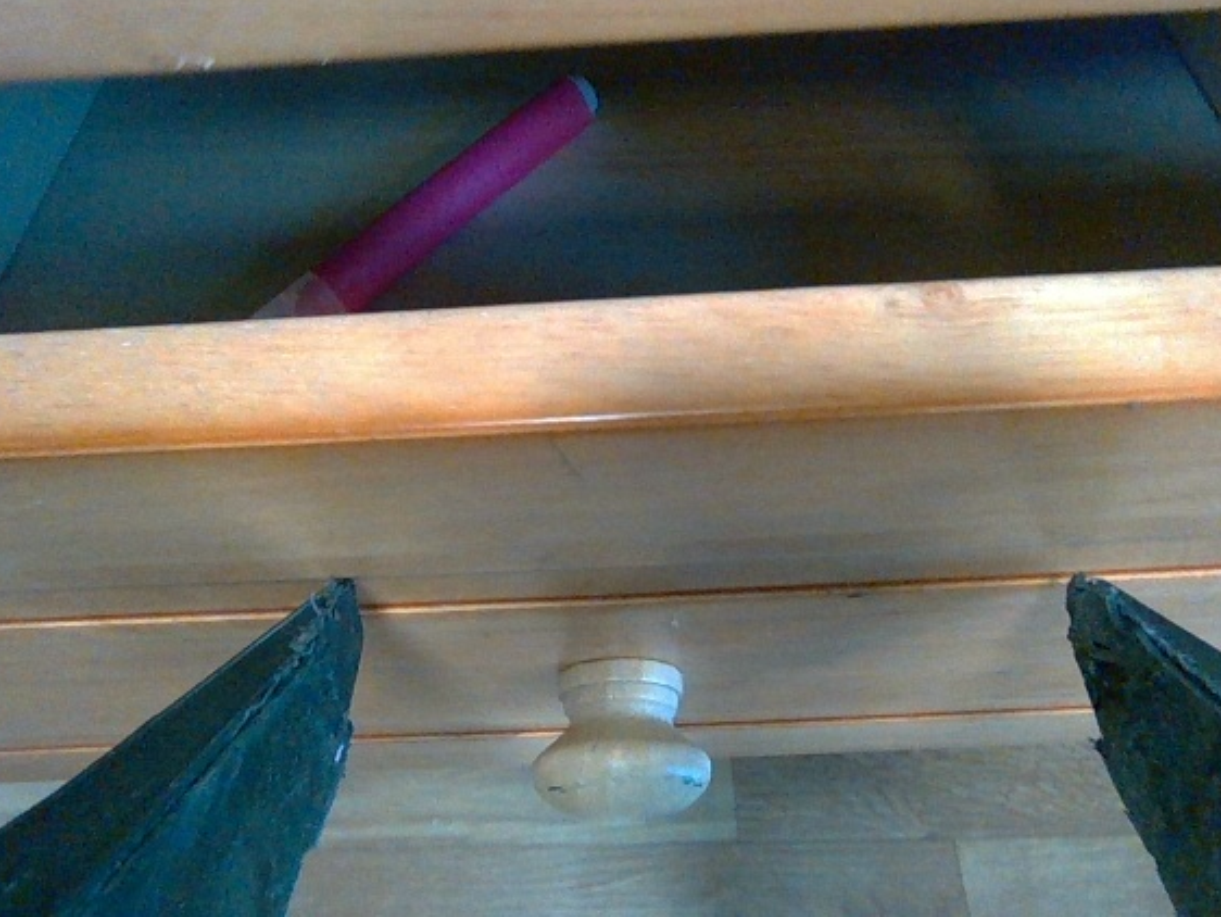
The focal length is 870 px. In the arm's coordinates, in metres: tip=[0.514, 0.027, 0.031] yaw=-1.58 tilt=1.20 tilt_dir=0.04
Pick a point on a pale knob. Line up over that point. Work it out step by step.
Pale knob: at (622, 737)
Spot straight below the gripper: (701, 600)
Offset right in the picture ≈ -0.011 m
Offset up in the picture ≈ -0.012 m
Picture right, in the arm's axes = (cos(yaw), sin(yaw)) = (cos(-1.58), sin(-1.58)) = (-0.009, -1.000)
Picture up, in the arm's axes = (-sin(yaw), cos(yaw)) = (1.000, -0.009)
Move = offset right × picture right + offset up × picture up = -0.011 × (-0.009, -1.000) + (-0.012) × (1.000, -0.009) = (-0.012, 0.011) m
Goal = tip + move = (0.514, 0.027) + (-0.012, 0.011) = (0.502, 0.038) m
Length of the move = √((-0.012)² + 0.011²) = 0.016 m
Already lined up (within 0.02 m)? 0.016 < 0.02, so yes
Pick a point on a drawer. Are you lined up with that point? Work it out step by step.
Drawer: at (633, 363)
Spot straight below the gripper: (701, 600)
Offset right in the picture ≈ -0.004 m
Offset up in the picture ≈ 0.001 m
Picture right, in the arm's axes = (cos(yaw), sin(yaw)) = (cos(-1.58), sin(-1.58)) = (-0.009, -1.000)
Picture up, in the arm's axes = (-sin(yaw), cos(yaw)) = (1.000, -0.009)
Move = offset right × picture right + offset up × picture up = -0.004 × (-0.009, -1.000) + 0.001 × (1.000, -0.009) = (0.001, 0.004) m
Goal = tip + move = (0.514, 0.027) + (0.001, 0.004) = (0.515, 0.031) m
Length of the move = √(0.001² + 0.004²) = 0.004 m
Lined up (within 0.02 m)? 0.004 < 0.02, so yes
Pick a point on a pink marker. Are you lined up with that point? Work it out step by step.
Pink marker: at (448, 196)
Spot straight below the gripper: (701, 600)
Offset right in the picture ≈ -0.060 m
Offset up in the picture ≈ 0.130 m
Picture right, in the arm's axes = (cos(yaw), sin(yaw)) = (cos(-1.58), sin(-1.58)) = (-0.009, -1.000)
Picture up, in the arm's axes = (-sin(yaw), cos(yaw)) = (1.000, -0.009)
Move = offset right × picture right + offset up × picture up = -0.060 × (-0.009, -1.000) + 0.130 × (1.000, -0.009) = (0.131, 0.059) m
Goal = tip + move = (0.514, 0.027) + (0.131, 0.059) = (0.645, 0.086) m
Length of the move = √(0.131² + 0.059²) = 0.144 m
Lined up (within 0.02 m)? 0.144 ≥ 0.02, so no
